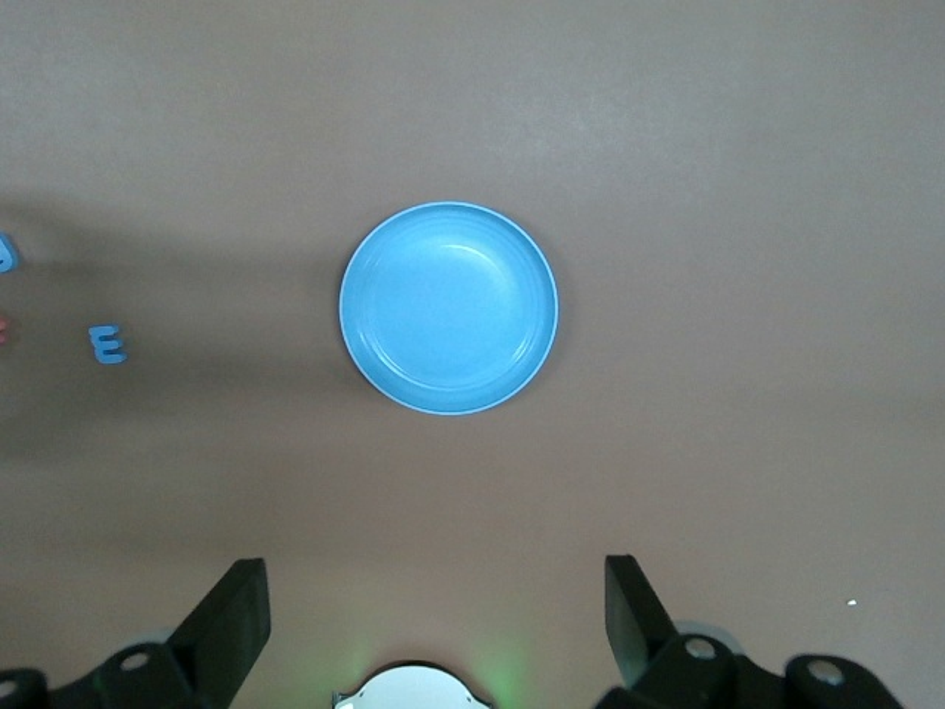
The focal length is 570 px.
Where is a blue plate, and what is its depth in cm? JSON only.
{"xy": [451, 309], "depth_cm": 53.4}
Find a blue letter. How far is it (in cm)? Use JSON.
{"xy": [108, 344], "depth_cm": 53.6}
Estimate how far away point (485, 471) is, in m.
0.588
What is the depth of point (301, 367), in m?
0.552
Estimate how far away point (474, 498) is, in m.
0.597
